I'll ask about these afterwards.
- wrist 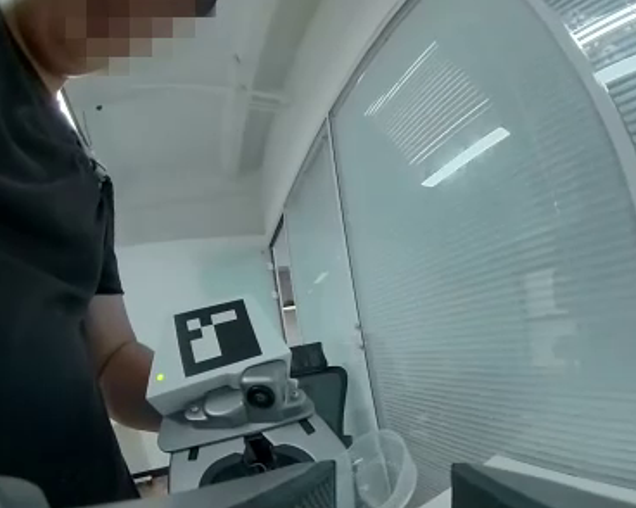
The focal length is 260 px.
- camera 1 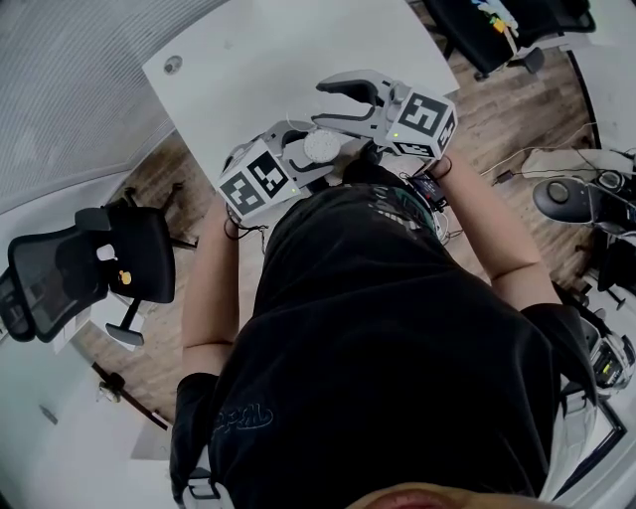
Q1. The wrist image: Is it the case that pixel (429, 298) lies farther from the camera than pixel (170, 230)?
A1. no

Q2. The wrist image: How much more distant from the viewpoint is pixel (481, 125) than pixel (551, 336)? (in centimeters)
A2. 21.4 centimetres

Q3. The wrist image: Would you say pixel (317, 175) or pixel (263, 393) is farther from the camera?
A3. pixel (317, 175)

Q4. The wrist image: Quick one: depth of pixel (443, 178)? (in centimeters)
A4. 71.4 centimetres

